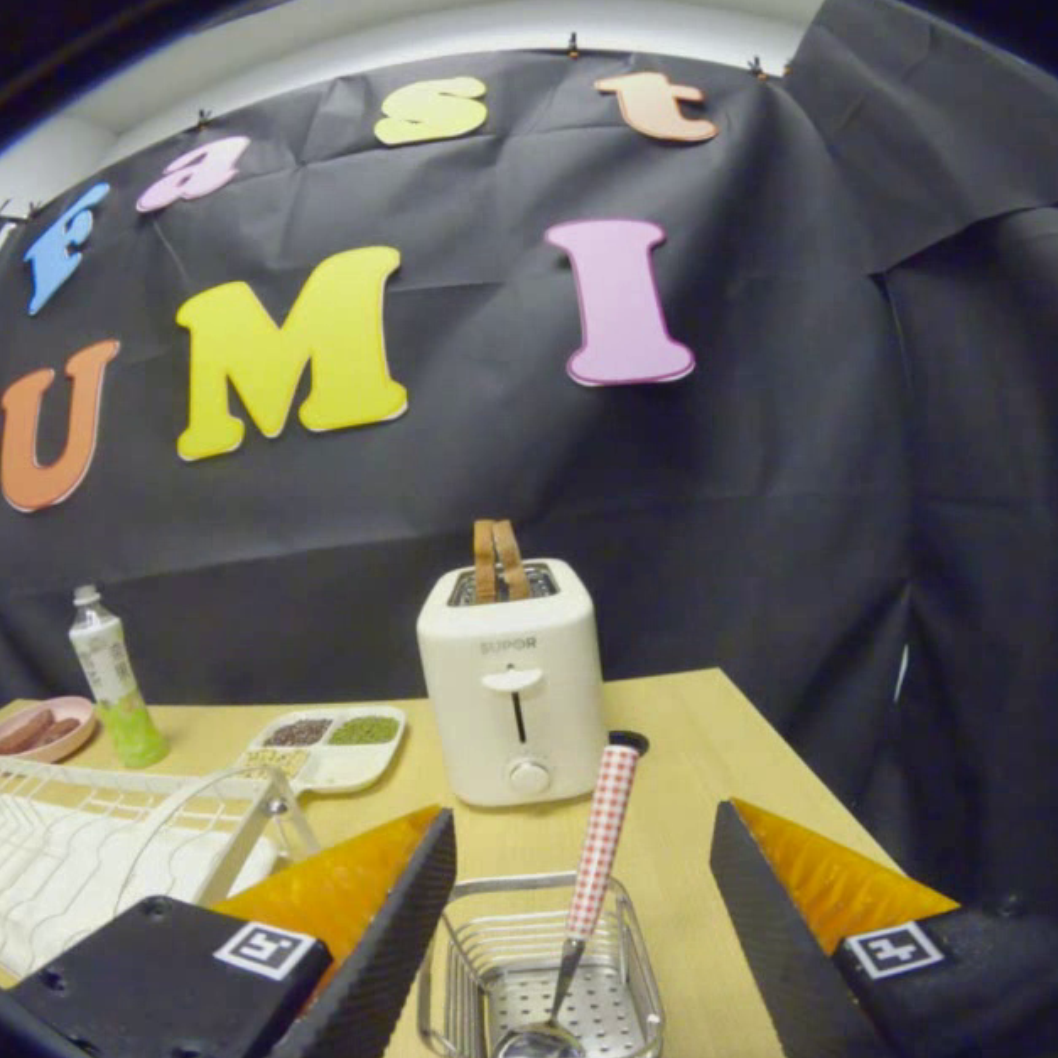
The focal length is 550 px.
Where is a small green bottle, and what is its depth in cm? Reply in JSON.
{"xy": [152, 748], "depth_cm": 41.5}
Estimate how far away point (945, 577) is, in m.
0.67
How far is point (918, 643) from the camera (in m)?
0.74
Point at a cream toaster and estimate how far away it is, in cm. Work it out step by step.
Pixel: (513, 647)
Edge pixels: (429, 694), (602, 672)
Size in pixels = sqrt((602 - 429)^2 + (694 - 672)^2) = 174 px
Actual size ≈ 11.7 cm
Depth = focal length * actual size / size in pixels = 550 * 11.7 / 174 = 37.0 cm
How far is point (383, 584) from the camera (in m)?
0.66
